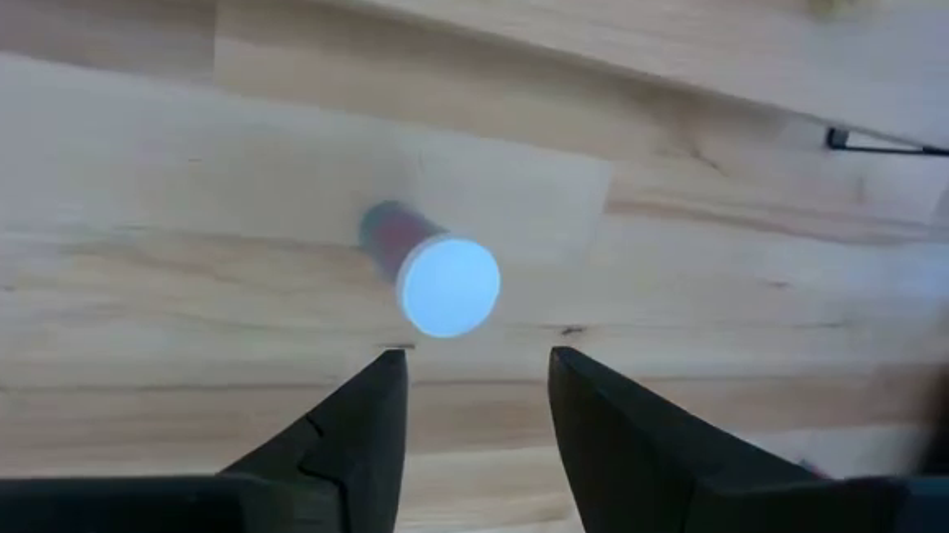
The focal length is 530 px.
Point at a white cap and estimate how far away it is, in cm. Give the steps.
Location: (448, 284)
Edge pixels: (397, 286), (499, 286)
Apparent size = 499 - 397 = 102 px
Physical size: about 2.7 cm
Distance from the camera = focal length * physical size / apparent size = 530 * 2.7 / 102 = 14.0 cm
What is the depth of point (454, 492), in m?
0.236
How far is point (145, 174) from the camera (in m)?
0.158
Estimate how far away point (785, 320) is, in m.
0.274
